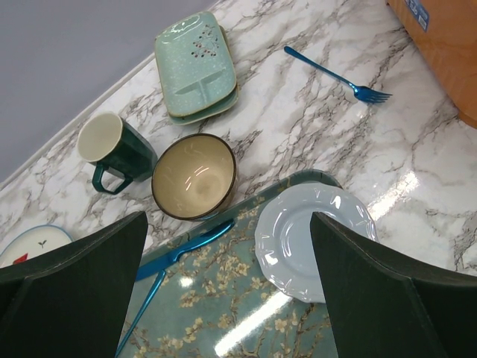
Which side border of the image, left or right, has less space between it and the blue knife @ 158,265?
left
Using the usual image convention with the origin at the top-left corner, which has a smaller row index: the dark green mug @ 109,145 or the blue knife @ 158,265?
the dark green mug
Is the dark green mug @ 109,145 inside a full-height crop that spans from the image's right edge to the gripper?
no
